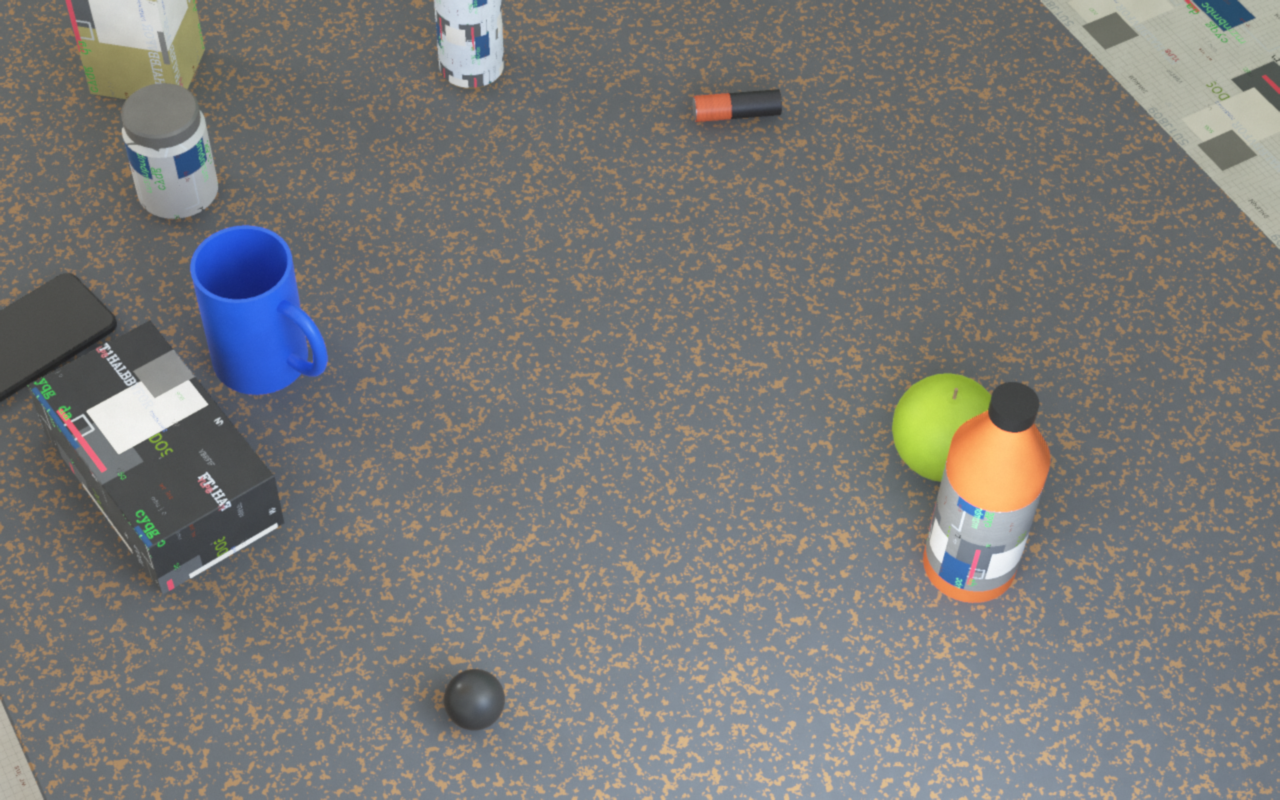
Input: From this vantage point, how far off is the bottle, in feet? A rough figure will do.
Output: Around 4 feet
Input: Tell me if the box at (157,455) would slide into a 0.2 feet opening without touching the sides.
Output: No
Input: distance camera the ball
Answer in feet. A rough figure will do.
Output: Around 4 feet
